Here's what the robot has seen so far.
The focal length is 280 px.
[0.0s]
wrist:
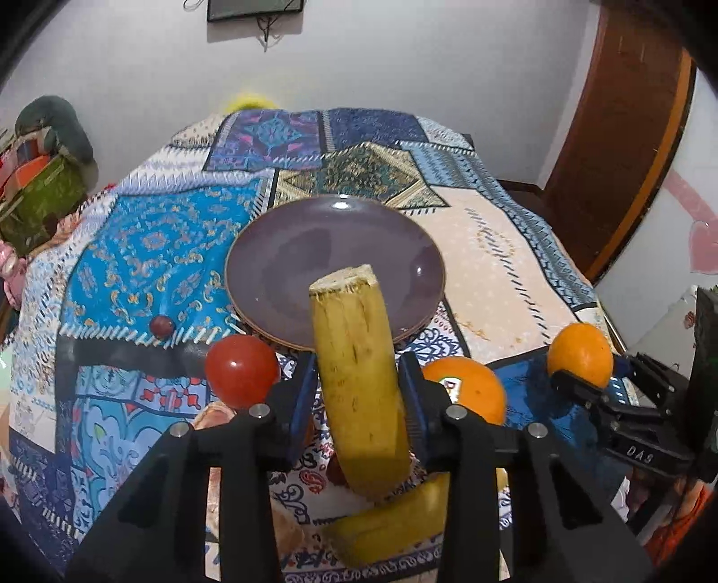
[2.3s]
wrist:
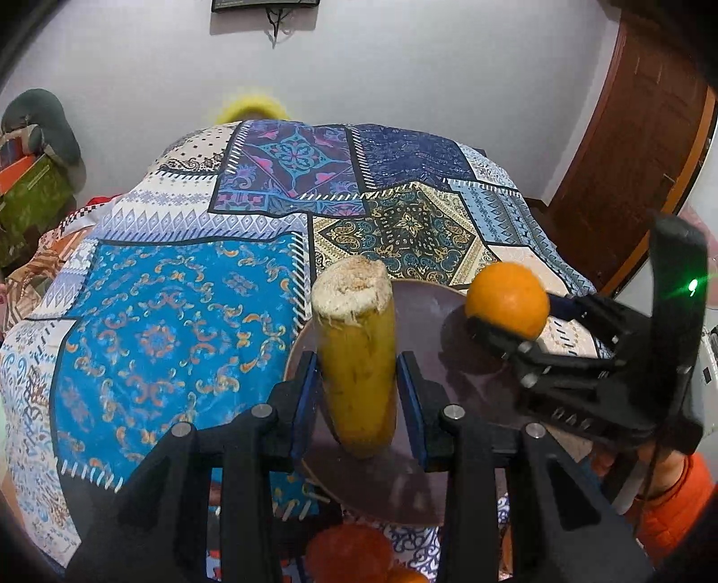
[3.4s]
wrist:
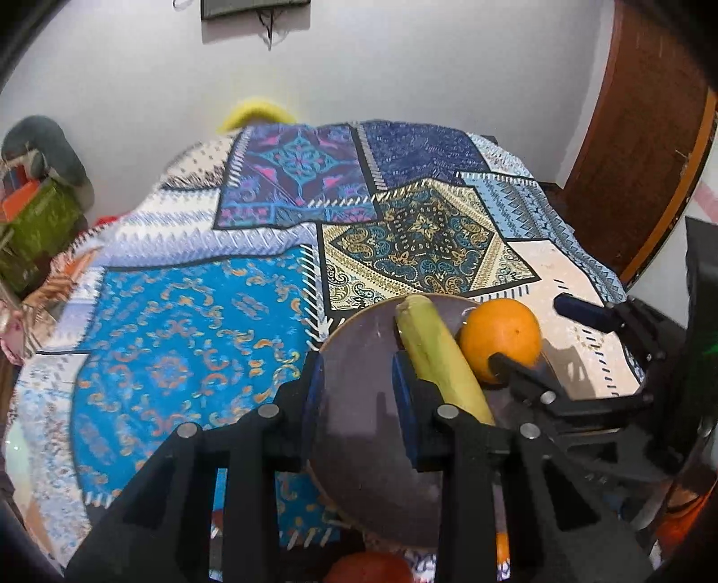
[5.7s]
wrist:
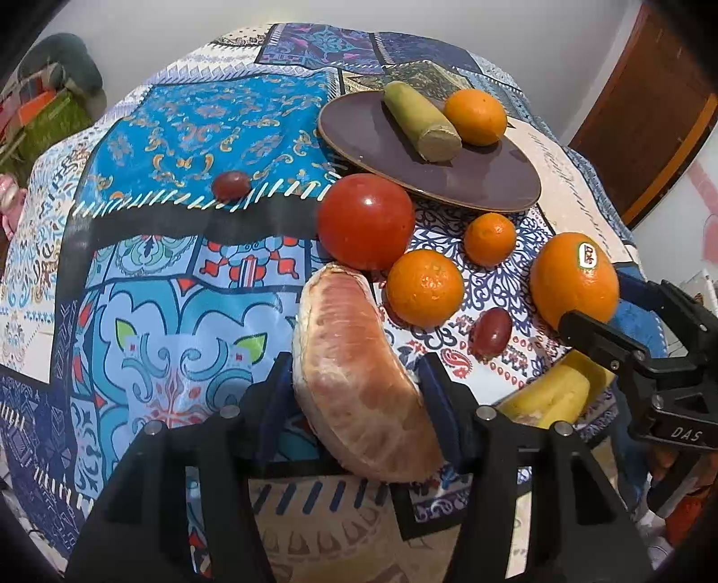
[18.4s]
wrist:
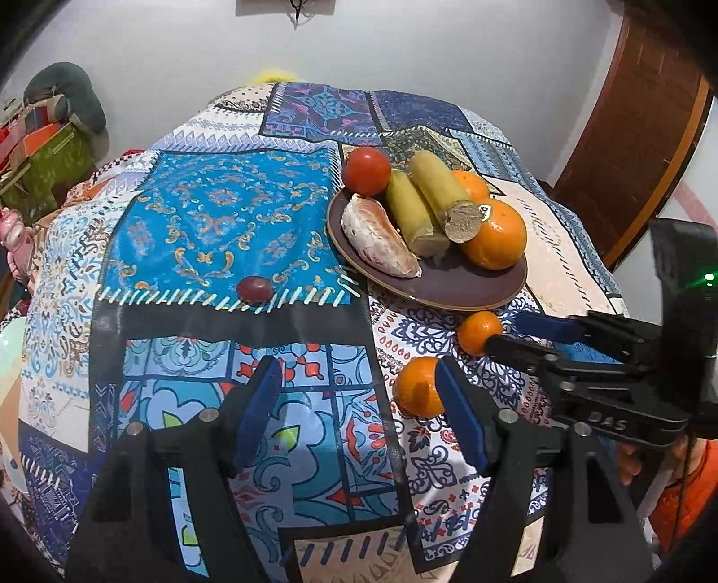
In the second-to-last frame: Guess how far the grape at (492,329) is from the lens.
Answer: 4.8 inches
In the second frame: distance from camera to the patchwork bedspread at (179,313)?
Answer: 7.5 inches
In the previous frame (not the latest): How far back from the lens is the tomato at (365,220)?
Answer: 4.6 inches
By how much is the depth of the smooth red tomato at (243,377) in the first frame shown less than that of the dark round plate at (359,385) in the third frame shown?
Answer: 1.5 inches
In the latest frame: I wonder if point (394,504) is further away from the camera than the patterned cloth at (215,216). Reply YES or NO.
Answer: NO
